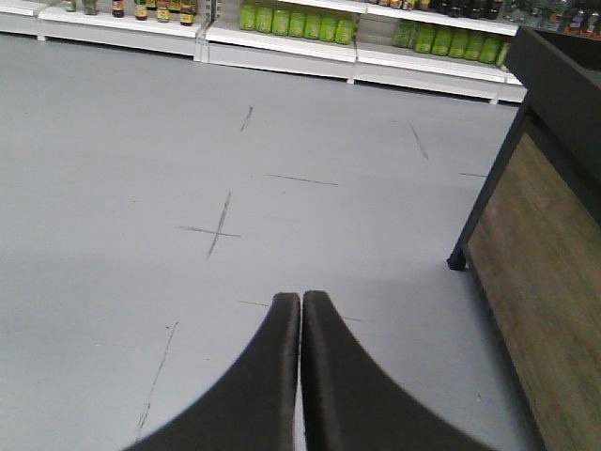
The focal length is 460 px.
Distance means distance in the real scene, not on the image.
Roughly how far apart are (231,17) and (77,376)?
2.61 meters

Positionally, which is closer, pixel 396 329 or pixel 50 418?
pixel 50 418

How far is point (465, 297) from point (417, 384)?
398mm

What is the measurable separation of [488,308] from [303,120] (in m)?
1.40

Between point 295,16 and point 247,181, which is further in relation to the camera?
point 295,16

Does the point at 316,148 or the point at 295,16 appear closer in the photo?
the point at 316,148

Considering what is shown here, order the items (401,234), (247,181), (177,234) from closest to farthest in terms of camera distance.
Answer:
(177,234) < (401,234) < (247,181)

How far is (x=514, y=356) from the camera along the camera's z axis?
1128 mm

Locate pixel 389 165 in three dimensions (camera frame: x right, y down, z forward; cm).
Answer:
(40.9, -20.6, 209.9)

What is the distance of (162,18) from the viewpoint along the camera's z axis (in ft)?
9.26

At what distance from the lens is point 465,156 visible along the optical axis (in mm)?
2277

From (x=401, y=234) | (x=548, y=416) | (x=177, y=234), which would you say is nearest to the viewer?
(x=548, y=416)

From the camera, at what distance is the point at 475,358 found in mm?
1281

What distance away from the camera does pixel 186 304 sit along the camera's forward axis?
1.30 meters

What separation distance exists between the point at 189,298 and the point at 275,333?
1282mm

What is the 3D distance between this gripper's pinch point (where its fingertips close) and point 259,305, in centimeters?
123.8

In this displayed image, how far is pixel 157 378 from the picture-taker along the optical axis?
43.69 inches

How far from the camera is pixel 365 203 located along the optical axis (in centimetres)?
182.8

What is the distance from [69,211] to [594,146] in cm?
147.6

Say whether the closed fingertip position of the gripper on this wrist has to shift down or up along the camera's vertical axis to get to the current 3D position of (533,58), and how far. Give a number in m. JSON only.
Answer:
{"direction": "up", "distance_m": 0.381}

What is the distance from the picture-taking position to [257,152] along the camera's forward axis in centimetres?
204.2

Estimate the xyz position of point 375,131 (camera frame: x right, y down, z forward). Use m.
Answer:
(0.391, -0.412, 2.379)

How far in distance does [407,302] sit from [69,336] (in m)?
0.94

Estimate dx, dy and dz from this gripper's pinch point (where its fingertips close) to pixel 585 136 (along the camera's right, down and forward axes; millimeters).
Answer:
(527, -168, 740)

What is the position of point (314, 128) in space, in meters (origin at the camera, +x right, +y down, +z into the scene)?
(0.076, -0.415, 2.315)

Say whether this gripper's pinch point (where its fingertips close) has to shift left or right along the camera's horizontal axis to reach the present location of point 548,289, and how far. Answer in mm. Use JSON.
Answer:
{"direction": "right", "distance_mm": 546}

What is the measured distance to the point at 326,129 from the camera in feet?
7.62
